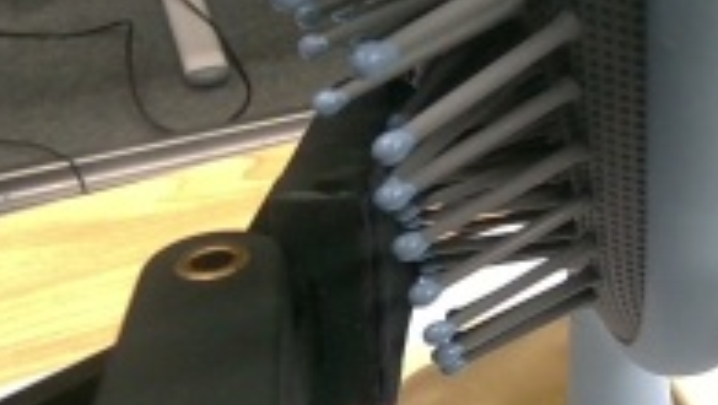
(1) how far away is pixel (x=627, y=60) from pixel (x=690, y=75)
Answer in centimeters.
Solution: 0.6 cm or so.
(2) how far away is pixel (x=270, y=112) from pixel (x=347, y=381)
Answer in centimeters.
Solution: 130.7 cm or so.
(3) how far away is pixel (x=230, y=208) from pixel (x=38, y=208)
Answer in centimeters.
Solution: 8.3 cm or so.
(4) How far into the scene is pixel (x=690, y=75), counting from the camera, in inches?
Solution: Roughly 2.6 in from the viewpoint.
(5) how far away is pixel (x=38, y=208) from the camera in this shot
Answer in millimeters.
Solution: About 396 mm from the camera.
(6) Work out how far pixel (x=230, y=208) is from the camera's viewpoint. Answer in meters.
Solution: I'd estimate 0.392 m.
